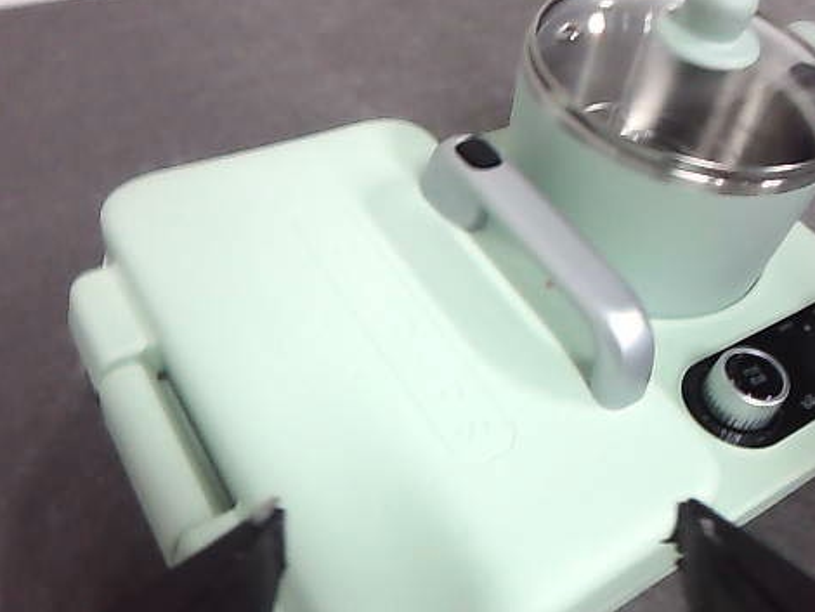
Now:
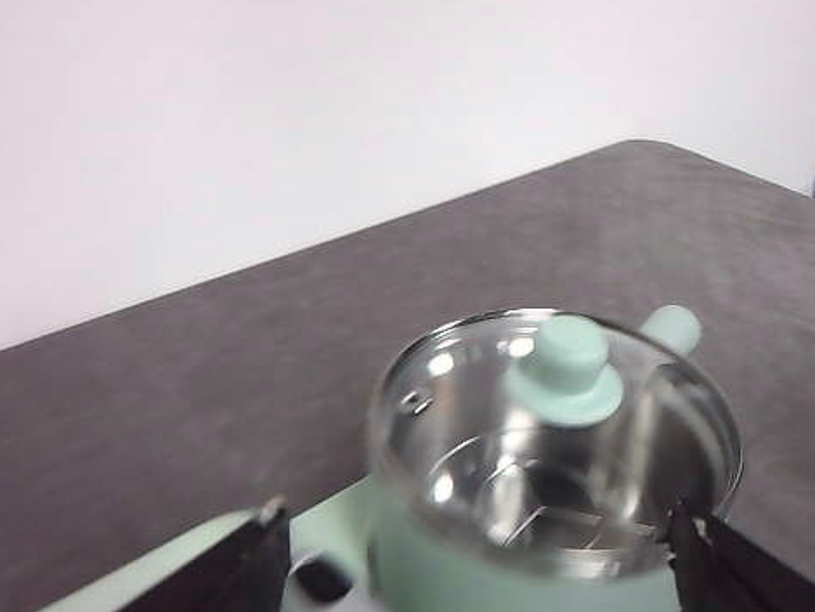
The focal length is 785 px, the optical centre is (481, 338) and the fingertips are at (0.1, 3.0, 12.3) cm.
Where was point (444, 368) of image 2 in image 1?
[597, 28]
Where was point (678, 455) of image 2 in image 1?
[786, 134]
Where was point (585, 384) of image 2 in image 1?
[731, 31]
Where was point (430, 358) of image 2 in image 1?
[584, 11]
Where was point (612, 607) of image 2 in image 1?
[714, 221]
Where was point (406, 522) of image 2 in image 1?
[556, 127]
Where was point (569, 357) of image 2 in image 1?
[724, 0]
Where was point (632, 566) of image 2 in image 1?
[739, 185]
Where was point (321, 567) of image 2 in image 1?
[476, 143]
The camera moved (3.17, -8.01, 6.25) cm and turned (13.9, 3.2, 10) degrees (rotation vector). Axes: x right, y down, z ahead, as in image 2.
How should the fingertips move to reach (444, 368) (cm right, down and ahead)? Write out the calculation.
Same point in image 1: (597, 28)
Lens distortion: small
Corrected for the turn = (597, 28) rotated by (-13.9, -3.2, -10) degrees = (511, 222)
Disparity in y = 222 - 368 = -146 px
Pixels from centre = 222 - 338 = -116 px
Depth = (focal length * move down - pixels from centre * move ahead) / disparity = (785 * (-8.01) - (-116) * 6.25) / (-146) = (-6287.85 - (-725)) / (-146) = -5562.85 / (-146) = 38.1 cm
Right of the camera = (x - centre x) * depth / focal length = (444 - 481) * 38.1 / 785 = -1.8 cm
Down from the camera = (y - centre y) * depth / focal length = (368 - 338) * 38.1 / 785 = 1.5 cm
Offset = (right, down, depth) - fingertips = (-1.8, 1.5, 38.1) - (0.1, 3.0, 12.3) = (-1.9, -1.5, 25.8) cm
Between the fingers? no
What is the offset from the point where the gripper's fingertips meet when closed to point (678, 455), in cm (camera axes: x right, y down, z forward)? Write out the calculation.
Same point in image 1: (786, 134)
Lens distortion: small
Corrected for the turn = (786, 134) rotated by (-13.9, -3.2, -10) degrees = (704, 287)
Disparity in y = 287 - 455 = -168 px
Pixels from centre = 287 - 338 = -51 px
Depth = (focal length * move down - pixels from centre * move ahead) / disparity = (785 * (-8.01) - (-51) * 6.25) / (-168) = (-6287.85 - (-318.75)) / (-168) = -5969.1 / (-168) = 35.5 cm
Right of the camera = (x - centre x) * depth / focal length = (678 - 481) * 35.5 / 785 = 8.9 cm
Down from the camera = (y - centre y) * depth / focal length = (455 - 338) * 35.5 / 785 = 5.3 cm
Offset = (right, down, depth) - fingertips = (8.9, 5.3, 35.5) - (0.1, 3.0, 12.3) = (8.8, 2.3, 23.2) cm
Between the fingers? no
